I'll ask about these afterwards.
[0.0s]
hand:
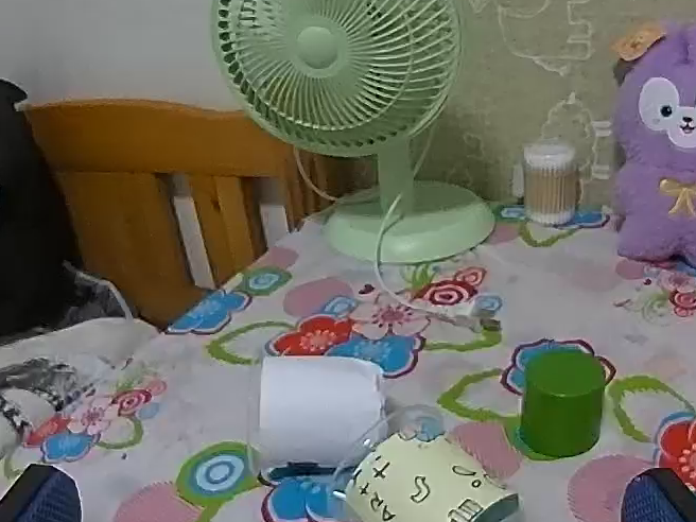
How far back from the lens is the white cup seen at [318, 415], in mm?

352

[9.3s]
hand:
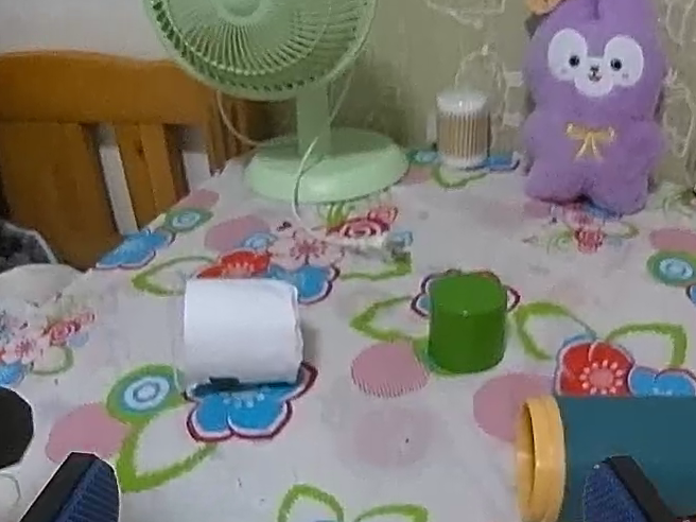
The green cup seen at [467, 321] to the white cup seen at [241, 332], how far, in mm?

135

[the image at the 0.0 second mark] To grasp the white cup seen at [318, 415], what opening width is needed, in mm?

70

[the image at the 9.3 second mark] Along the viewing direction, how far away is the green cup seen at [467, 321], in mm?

391

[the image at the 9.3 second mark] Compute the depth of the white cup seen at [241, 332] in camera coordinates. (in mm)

379

